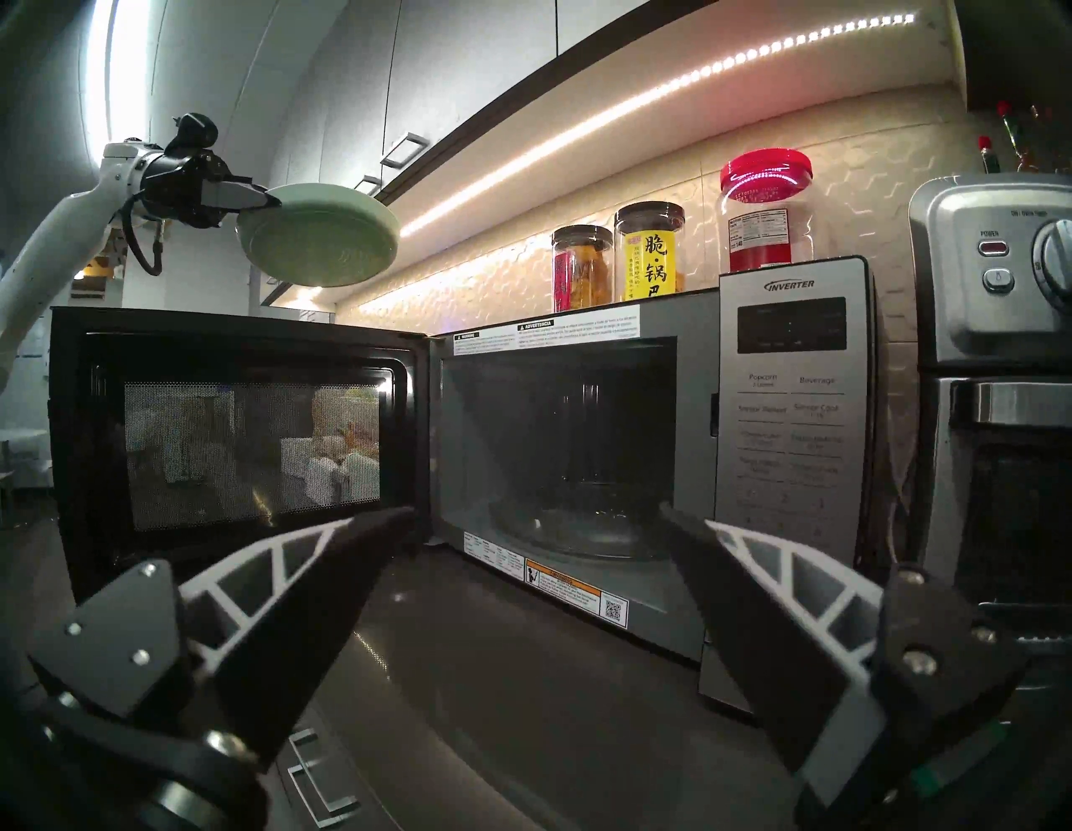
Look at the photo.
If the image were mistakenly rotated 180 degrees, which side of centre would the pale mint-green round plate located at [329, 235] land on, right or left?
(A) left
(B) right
(B) right
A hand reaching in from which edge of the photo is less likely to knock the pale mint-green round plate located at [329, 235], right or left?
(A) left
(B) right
(B) right
